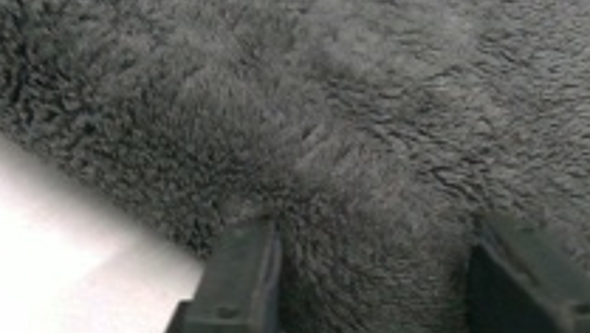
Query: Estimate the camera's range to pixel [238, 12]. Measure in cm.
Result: 10.6 cm.
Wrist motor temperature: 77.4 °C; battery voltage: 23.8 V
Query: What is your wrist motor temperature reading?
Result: My wrist motor temperature reads 77.4 °C.
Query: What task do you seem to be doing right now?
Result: I seem to be handling a piece of soft, fluffy fabric, perhaps to grasp or fold it, though the exact goal isn't clear.
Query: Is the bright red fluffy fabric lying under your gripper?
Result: The fluffy fabric under my gripper is dark grey, not bright red.
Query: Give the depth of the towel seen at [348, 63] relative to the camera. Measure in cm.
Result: 11.1 cm.
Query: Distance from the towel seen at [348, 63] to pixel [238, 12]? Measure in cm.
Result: 2.1 cm.
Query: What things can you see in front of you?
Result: Fluffy dark grey fabric, a pale surface, two gripper fingers.
